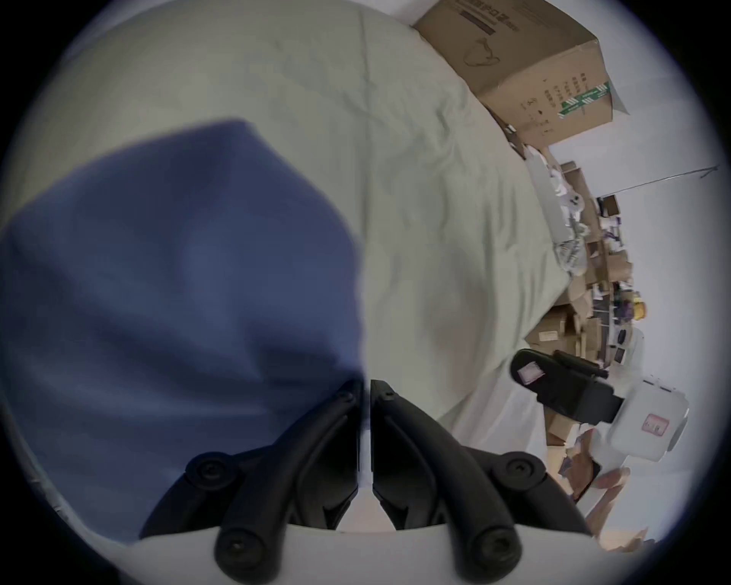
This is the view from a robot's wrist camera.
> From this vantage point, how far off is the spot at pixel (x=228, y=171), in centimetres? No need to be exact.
10 centimetres
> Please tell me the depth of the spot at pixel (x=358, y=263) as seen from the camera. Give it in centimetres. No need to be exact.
14 centimetres
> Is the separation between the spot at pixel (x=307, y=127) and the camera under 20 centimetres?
yes
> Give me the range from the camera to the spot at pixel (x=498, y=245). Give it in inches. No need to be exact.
9 inches
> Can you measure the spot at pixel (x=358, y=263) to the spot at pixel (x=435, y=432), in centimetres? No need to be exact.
10 centimetres
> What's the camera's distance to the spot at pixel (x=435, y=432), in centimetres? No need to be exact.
6 centimetres
